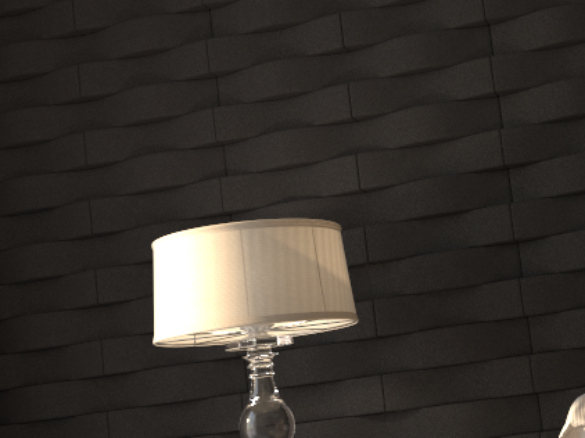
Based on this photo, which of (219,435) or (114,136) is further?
(114,136)

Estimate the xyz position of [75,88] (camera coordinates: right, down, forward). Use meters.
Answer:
(-0.61, -0.38, 3.66)

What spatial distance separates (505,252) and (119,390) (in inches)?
45.8

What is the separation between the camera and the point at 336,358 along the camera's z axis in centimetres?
328

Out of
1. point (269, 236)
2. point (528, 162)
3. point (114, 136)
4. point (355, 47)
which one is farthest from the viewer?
point (114, 136)

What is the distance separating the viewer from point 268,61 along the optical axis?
3.48 meters

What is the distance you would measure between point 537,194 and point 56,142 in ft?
4.66

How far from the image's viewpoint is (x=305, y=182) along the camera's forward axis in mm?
3396

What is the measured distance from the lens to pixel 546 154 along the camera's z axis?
3.14 m

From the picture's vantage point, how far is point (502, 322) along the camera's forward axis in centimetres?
314

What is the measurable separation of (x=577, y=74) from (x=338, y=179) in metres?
0.70

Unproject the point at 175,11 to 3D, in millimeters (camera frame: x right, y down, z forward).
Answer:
(-325, -590, 3587)

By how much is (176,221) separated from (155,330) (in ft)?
2.55

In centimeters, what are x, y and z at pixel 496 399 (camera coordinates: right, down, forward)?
(52, 47, 311)

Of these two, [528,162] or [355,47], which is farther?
[355,47]

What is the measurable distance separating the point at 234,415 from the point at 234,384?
9 centimetres

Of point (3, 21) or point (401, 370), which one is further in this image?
point (3, 21)

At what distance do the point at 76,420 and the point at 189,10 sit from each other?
120 centimetres

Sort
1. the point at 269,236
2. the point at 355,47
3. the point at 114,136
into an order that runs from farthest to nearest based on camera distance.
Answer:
the point at 114,136 → the point at 355,47 → the point at 269,236

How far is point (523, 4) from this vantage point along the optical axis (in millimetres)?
3210

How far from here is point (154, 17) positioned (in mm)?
3592

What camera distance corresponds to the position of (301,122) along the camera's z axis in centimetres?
342

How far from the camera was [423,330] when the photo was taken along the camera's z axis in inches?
127
